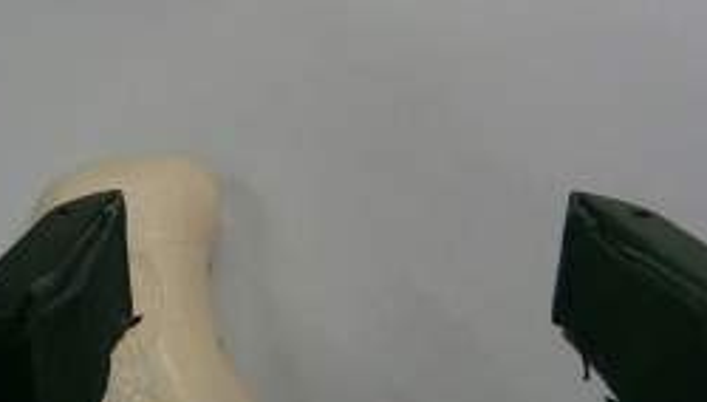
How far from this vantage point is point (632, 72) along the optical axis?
0.748 ft

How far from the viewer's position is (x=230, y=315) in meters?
0.17

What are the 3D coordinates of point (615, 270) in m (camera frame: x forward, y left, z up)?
(0.087, -0.035, -0.009)

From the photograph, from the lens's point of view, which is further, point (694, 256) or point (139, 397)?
point (139, 397)

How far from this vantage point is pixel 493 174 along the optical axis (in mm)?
203

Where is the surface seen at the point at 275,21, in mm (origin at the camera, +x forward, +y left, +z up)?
(225, 29, 66)

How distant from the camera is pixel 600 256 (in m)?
0.09

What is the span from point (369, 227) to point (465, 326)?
4.0 cm

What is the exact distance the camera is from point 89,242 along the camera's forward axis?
0.262 ft

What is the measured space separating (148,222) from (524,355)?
109mm

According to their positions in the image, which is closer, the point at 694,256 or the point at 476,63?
the point at 694,256

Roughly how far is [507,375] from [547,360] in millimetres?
12

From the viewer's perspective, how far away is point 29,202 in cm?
18.3

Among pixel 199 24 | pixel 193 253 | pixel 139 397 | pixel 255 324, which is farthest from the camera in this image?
pixel 199 24

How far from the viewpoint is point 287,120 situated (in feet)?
0.67

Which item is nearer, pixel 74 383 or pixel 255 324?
pixel 74 383

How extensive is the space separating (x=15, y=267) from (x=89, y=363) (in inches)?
0.63

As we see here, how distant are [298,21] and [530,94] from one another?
0.284 ft

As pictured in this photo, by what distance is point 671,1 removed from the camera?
0.807 ft

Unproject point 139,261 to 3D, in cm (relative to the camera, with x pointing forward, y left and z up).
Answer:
(14.4, 5.2, -1.5)

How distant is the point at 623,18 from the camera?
0.24 meters

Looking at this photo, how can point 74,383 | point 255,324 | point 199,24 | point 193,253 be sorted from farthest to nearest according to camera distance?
1. point 199,24
2. point 255,324
3. point 193,253
4. point 74,383
